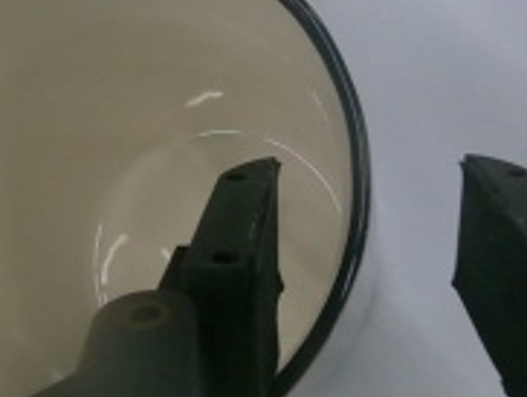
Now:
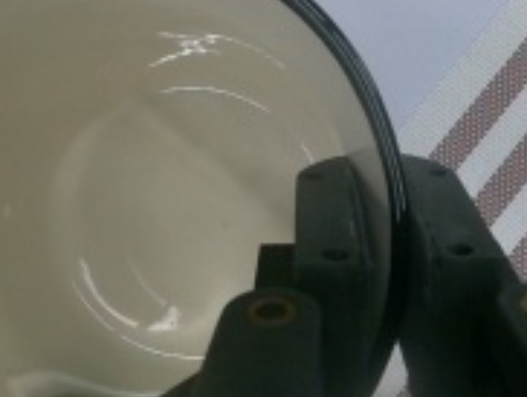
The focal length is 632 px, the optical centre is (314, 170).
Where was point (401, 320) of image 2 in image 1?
on the gripper
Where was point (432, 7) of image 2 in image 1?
out of view
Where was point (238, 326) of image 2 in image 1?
on the gripper
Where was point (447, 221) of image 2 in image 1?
on the gripper
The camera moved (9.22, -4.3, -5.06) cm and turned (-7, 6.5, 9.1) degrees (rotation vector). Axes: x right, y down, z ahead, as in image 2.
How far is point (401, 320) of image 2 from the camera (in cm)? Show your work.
Same point in image 1: it moves with the camera, so can't triangulate
Estimated depth ≈ 8.8 cm
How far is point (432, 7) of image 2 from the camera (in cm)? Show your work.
Same point in image 1: out of view, so can't triangulate
Estimated depth ≈ 24.7 cm
